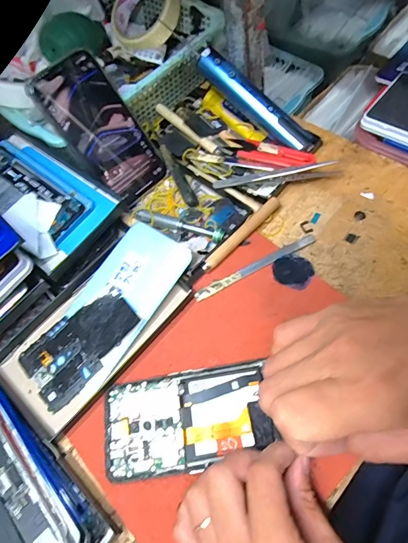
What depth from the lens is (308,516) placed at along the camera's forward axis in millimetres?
241

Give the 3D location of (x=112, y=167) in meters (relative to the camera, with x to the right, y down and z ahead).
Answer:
(-0.097, -0.111, 0.404)

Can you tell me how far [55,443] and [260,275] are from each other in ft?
0.752

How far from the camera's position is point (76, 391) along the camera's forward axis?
1.077 ft

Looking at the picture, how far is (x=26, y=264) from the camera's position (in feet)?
1.080

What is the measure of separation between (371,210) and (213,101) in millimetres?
222

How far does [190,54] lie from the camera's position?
43.0 centimetres

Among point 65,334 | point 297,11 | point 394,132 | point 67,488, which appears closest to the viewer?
point 67,488

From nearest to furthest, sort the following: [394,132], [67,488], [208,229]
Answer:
[67,488] < [208,229] < [394,132]

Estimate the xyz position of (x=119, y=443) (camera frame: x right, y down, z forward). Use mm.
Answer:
(-68, 138, 304)

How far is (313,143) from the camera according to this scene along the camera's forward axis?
0.424m

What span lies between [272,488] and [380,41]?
2.093 ft

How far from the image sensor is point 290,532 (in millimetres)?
212

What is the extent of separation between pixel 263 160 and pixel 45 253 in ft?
0.795

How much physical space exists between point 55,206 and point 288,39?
53.7 cm

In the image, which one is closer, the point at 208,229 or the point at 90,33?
the point at 208,229

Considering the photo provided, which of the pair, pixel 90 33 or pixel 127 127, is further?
pixel 90 33

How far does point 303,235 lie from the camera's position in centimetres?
38.0

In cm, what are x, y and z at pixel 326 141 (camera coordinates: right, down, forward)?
(14.0, -14.8, 43.2)

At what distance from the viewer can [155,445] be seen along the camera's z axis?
0.980 feet

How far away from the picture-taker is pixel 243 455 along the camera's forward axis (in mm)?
257

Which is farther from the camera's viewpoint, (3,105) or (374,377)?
(3,105)

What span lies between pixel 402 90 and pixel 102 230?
397 millimetres
